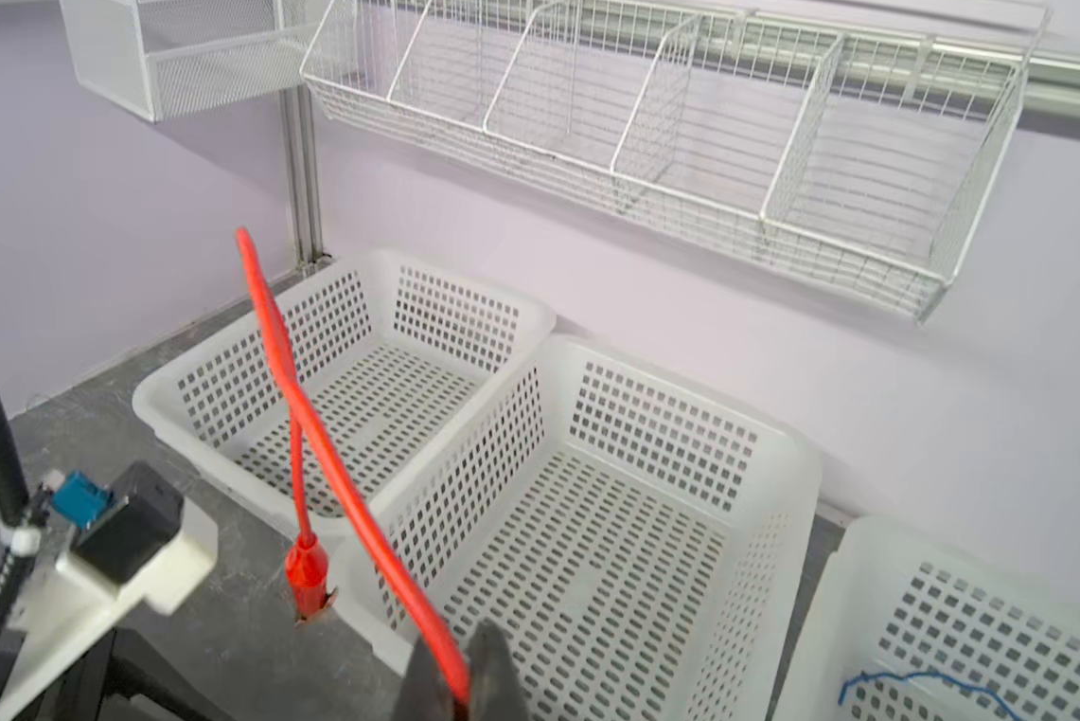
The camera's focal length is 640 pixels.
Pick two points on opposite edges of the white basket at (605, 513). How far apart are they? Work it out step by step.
Physical size ≈ 26.6 cm
Edges: (385, 499), (777, 667)
Apparent size = √((777 - 385)² + (667 - 499)²) = 426 px
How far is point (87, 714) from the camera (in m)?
0.24
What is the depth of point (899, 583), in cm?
46.5
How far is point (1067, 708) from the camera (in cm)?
42.0
